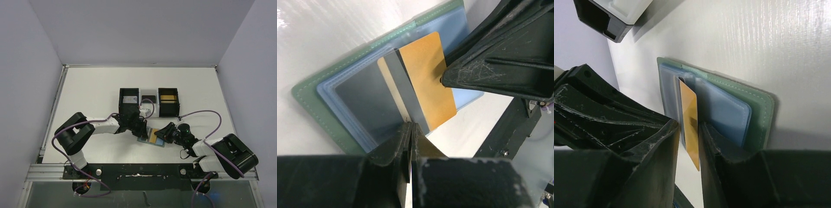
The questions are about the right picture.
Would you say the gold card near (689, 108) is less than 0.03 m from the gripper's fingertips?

Yes

